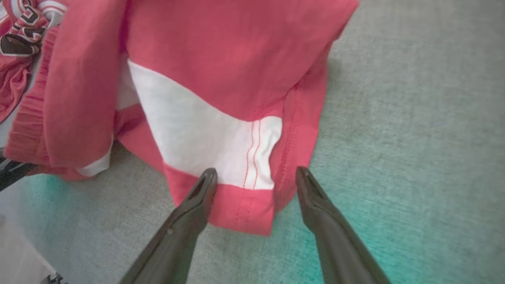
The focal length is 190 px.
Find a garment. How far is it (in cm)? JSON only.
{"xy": [219, 72], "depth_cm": 10.1}
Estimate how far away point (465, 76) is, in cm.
9.8
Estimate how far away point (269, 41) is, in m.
0.10
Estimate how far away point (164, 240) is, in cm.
6.6
